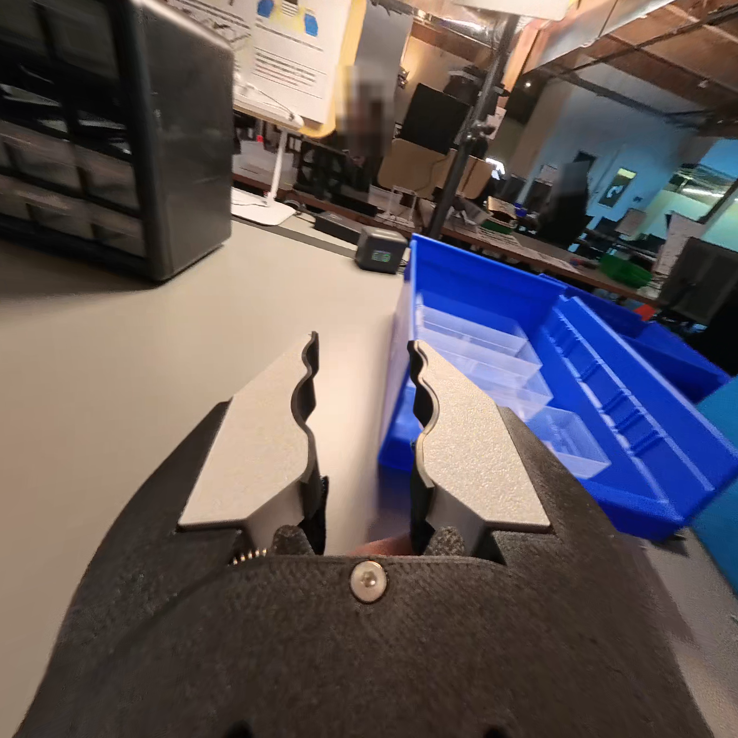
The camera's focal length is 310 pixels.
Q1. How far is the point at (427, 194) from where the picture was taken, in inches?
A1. The camera is 68.4 in from the point at (427, 194).

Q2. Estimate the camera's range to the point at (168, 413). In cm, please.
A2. The point at (168, 413) sits about 21.4 cm away.

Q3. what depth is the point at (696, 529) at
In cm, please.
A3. Estimated at 42.6 cm.

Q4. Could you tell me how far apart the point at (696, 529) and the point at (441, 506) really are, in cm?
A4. Roughly 59.2 cm.

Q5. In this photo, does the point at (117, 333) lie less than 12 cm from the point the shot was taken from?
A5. No.

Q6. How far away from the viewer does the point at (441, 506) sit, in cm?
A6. About 7.0 cm.

